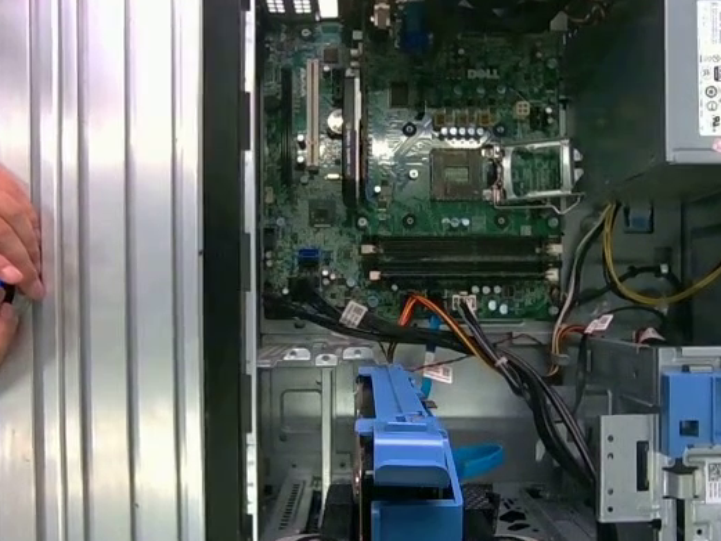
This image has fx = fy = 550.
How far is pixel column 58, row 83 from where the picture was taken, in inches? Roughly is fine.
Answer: roughly 19 inches
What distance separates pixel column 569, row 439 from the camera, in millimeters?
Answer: roughly 373 millimeters
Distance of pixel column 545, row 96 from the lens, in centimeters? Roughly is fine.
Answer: roughly 46 centimeters
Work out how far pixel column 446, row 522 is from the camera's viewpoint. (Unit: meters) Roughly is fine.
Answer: roughly 0.12 meters
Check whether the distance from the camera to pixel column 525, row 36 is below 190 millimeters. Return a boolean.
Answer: false
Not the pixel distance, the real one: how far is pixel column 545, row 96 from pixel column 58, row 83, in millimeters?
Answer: roughly 411 millimeters
